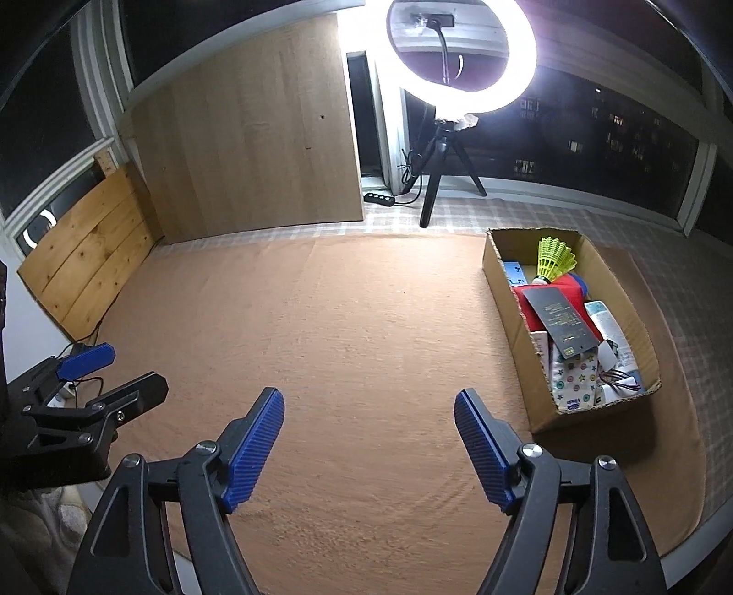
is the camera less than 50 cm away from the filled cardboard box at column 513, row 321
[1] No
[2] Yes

2

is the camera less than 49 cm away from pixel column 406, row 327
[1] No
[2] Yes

2

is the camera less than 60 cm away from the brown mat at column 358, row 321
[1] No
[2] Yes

2

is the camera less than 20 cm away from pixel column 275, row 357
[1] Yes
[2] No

2

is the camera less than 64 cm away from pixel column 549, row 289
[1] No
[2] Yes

2

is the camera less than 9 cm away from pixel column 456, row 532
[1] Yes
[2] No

2

